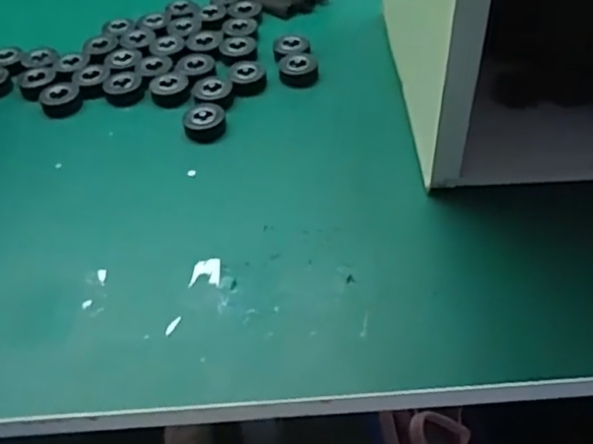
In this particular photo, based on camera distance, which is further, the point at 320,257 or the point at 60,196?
the point at 60,196

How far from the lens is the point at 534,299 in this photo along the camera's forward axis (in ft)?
1.418

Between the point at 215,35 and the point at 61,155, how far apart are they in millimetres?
224

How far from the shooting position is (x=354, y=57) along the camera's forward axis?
2.168ft

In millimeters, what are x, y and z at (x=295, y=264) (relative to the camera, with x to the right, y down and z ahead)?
(-1, 31, 452)

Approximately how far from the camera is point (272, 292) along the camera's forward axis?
0.435 metres

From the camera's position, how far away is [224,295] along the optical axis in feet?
1.432

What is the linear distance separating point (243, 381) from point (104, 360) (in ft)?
0.305

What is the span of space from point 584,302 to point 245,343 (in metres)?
0.236

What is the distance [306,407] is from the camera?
1.248ft

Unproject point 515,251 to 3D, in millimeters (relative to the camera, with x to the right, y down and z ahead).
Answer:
(164, 22, 463)

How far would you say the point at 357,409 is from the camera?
1.249 feet

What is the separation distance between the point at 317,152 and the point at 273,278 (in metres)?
0.146

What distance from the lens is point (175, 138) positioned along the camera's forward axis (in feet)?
1.885

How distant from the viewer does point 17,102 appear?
63.4 cm

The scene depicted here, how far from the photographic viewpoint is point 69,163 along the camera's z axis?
563mm

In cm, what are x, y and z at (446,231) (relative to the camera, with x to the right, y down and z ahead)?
(11.4, 0.7, 47.2)

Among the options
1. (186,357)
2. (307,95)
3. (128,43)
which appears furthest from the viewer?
(128,43)

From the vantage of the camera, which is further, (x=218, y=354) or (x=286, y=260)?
(x=286, y=260)

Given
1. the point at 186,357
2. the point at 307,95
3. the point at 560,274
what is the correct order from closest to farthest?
the point at 186,357 < the point at 560,274 < the point at 307,95

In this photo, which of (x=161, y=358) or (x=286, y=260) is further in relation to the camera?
(x=286, y=260)

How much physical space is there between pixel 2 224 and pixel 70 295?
0.354 feet

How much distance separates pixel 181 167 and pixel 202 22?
0.827 feet
